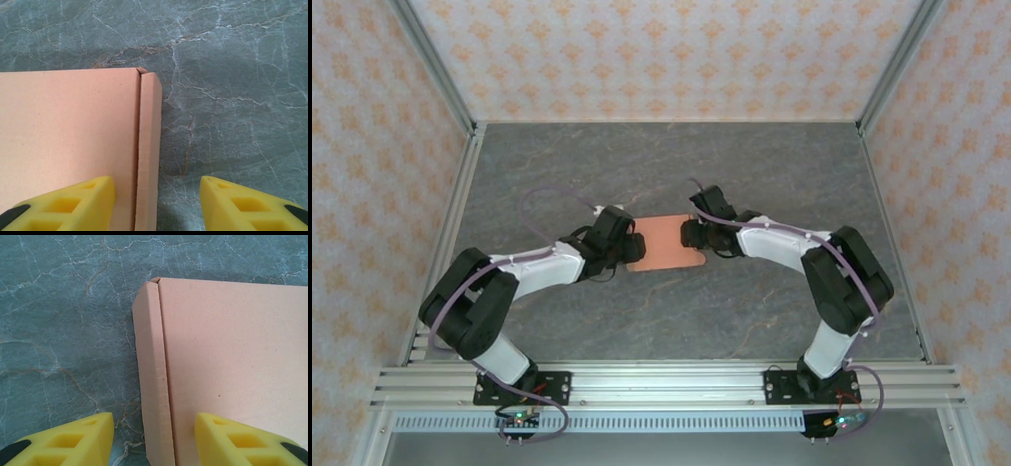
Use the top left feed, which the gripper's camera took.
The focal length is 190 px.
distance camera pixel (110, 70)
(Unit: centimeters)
10.0 centimeters
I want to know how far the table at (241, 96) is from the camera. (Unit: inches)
4.8 inches
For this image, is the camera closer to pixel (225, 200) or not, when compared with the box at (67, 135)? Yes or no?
yes
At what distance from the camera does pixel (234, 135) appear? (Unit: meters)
0.120 meters
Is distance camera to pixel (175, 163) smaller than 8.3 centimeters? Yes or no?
no
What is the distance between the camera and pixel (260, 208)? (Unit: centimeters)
6.7 centimeters
